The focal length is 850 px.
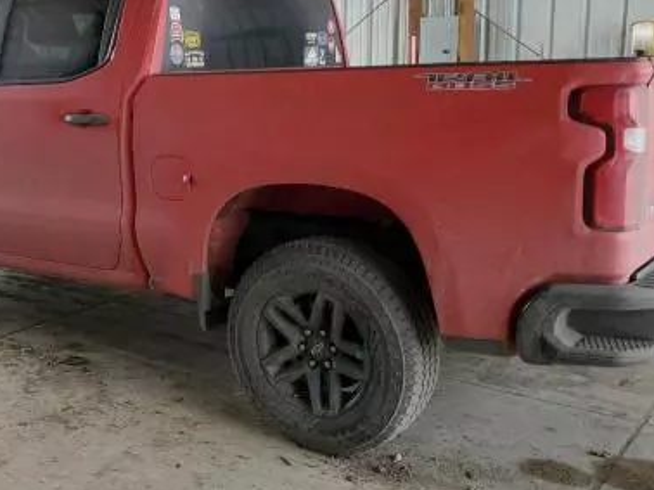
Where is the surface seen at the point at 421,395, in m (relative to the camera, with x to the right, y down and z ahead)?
(0.32, 0.52, 3.02)

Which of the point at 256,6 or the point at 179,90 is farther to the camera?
the point at 256,6

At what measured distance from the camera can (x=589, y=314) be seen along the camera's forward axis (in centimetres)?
258

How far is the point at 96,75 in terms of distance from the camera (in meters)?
3.41

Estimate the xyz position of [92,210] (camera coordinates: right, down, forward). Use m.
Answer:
(-0.99, -0.14, 3.49)

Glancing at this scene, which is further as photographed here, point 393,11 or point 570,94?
point 393,11

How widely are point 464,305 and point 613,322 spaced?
0.43 metres

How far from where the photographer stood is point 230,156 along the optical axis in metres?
3.05

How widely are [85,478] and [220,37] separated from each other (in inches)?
77.7

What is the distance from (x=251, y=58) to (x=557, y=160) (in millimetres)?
1898

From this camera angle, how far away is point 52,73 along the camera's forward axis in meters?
3.58

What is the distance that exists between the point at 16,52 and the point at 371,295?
2.05 meters

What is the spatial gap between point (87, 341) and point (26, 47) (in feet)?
5.12

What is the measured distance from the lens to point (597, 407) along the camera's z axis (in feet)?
12.3

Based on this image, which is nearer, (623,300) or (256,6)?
(623,300)

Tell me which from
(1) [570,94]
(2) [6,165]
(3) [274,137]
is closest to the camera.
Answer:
(1) [570,94]

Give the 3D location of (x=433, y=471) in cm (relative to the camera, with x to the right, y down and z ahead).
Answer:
(37, 80, 309)

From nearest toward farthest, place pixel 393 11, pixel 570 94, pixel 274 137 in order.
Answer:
pixel 570 94, pixel 274 137, pixel 393 11

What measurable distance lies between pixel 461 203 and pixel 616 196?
44 cm

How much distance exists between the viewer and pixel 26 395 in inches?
143

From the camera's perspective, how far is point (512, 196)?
259cm

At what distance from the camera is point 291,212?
325 cm

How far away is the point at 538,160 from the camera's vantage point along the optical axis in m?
2.52
